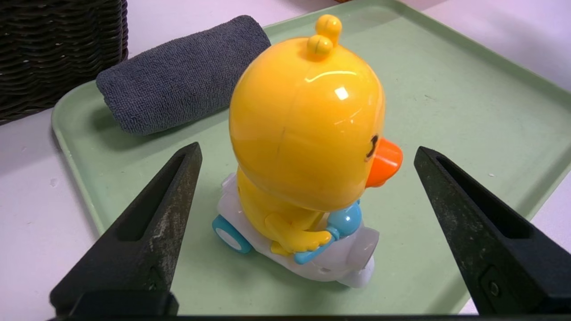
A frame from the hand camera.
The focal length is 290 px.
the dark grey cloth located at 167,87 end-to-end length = 5 inches
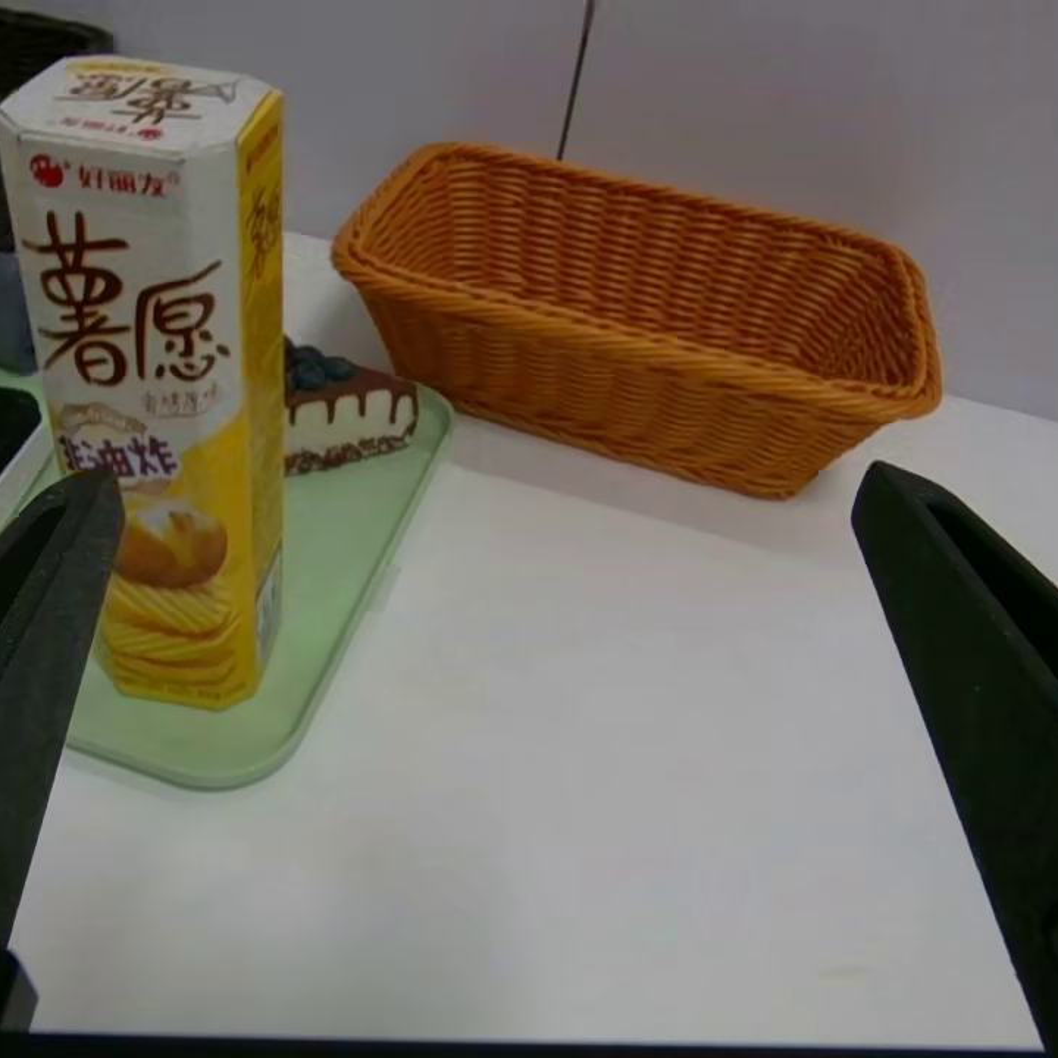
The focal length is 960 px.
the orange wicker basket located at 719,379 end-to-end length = 11 inches
